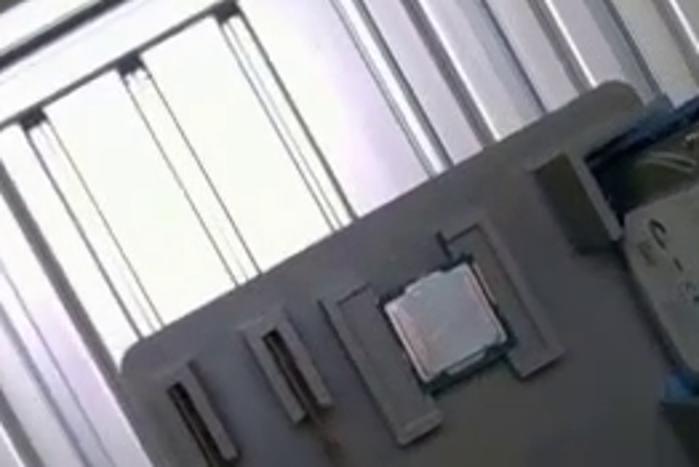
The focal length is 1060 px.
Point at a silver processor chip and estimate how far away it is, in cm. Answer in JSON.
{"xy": [444, 321], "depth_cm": 35.7}
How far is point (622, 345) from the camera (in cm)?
36.9
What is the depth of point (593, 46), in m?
0.37
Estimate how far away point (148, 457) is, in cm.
37.4
